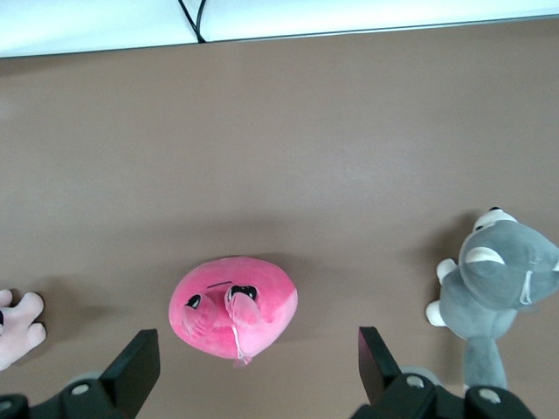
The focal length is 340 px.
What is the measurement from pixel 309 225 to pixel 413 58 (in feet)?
1.056

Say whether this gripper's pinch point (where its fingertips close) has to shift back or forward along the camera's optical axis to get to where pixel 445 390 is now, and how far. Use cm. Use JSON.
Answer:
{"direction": "back", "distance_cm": 5.7}

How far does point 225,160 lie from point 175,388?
412mm

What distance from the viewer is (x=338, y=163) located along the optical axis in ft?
1.837

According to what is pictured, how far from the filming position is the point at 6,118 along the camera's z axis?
23.37 inches

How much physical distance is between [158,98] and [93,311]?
1.288ft

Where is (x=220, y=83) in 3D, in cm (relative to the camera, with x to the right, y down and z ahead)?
(-10.3, -21.5, 56.7)

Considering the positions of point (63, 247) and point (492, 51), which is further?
point (63, 247)

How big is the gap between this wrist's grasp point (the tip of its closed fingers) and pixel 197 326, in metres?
0.248

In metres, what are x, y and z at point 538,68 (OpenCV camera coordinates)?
(0.409, -0.227, 0.534)

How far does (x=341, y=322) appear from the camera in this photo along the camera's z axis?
0.571 m

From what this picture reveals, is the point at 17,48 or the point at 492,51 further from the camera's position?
the point at 17,48

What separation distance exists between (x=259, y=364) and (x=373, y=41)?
576mm

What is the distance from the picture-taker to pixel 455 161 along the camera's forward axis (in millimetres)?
548

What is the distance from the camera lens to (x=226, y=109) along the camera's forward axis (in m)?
0.568

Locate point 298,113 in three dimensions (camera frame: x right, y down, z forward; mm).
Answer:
(28, -162, 560)

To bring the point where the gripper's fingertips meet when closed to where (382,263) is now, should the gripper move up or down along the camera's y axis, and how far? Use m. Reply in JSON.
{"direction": "down", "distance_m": 0.027}

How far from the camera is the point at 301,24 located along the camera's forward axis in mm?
538

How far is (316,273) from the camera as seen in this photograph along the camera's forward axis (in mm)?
570

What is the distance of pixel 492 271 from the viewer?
0.409 metres

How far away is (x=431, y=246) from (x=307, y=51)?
0.383 metres

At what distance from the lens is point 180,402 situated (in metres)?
0.595

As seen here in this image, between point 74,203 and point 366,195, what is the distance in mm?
506

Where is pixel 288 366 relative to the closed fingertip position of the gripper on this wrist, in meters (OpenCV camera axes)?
(0.023, 0.208, 0.416)
